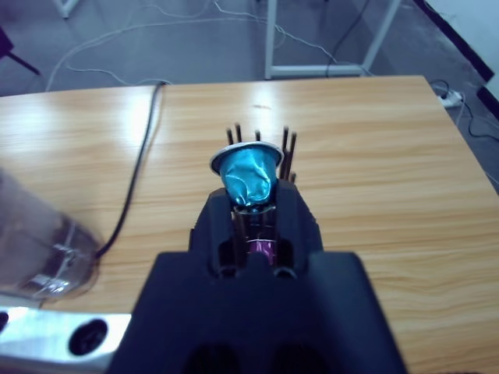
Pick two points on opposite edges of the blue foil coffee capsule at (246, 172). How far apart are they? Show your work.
True size ≈ 2.9 cm
Edge pixels: (246, 142), (246, 206)
Size in the image = 206 - 142 = 64 px
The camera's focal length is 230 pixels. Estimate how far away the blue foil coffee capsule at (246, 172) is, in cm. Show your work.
Depth = focal length · true size / size in the image = 230 · 2.9 / 64 = 10.4 cm
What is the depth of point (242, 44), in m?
1.897
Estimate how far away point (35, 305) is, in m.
0.272
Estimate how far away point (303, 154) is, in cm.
40.1
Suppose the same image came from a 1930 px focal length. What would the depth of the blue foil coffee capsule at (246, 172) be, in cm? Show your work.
Depth = focal length · true size / size in the image = 1930 · 2.9 / 64 = 87.5 cm
